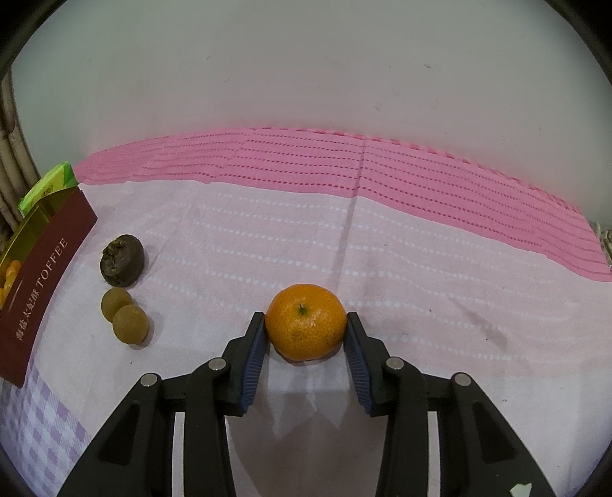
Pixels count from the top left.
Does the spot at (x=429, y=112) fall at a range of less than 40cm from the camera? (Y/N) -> Y
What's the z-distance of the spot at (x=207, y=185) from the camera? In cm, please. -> Approx. 21.9cm
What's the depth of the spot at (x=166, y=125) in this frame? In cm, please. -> Approx. 32.2cm
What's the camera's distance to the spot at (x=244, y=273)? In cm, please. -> Approx. 15.0cm
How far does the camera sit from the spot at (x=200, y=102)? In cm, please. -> Approx. 28.4cm
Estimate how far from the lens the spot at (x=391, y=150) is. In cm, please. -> Approx. 25.3cm
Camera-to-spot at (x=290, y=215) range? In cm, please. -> Approx. 18.5cm
